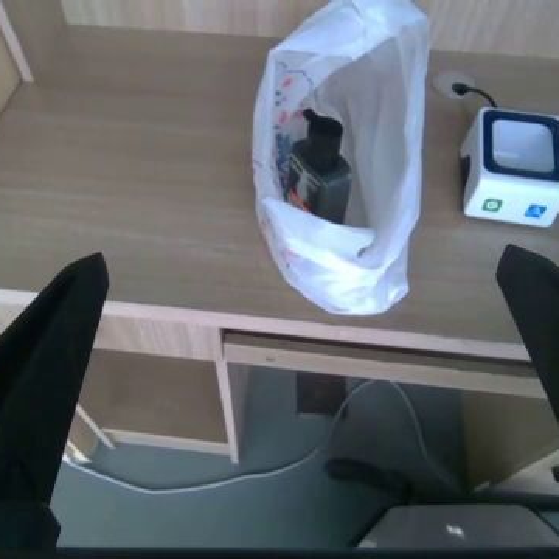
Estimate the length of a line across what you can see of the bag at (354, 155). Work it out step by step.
Real size ≈ 16.0 cm
Edge pixels: (251, 149), (420, 160)
Apparent size = √((420 − 251)² + (160 − 149)²) = 169 px
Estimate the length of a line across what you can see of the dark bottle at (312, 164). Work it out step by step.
Real size ≈ 5.8 cm
Edge pixels: (289, 162), (349, 169)
Apparent size = √((349 − 289)² + (169 − 162)²) = 60 px
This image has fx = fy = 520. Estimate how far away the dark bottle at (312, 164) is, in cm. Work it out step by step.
Depth = focal length × real size / apparent size = 520 × 5.8 / 60 = 50.3 cm
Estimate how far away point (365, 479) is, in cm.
110.1
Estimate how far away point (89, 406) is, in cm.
97.3
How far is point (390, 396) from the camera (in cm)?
120.4
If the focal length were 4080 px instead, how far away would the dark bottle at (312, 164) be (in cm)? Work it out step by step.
Depth = focal length × real size / apparent size = 4080 × 5.8 / 60 = 394.4 cm
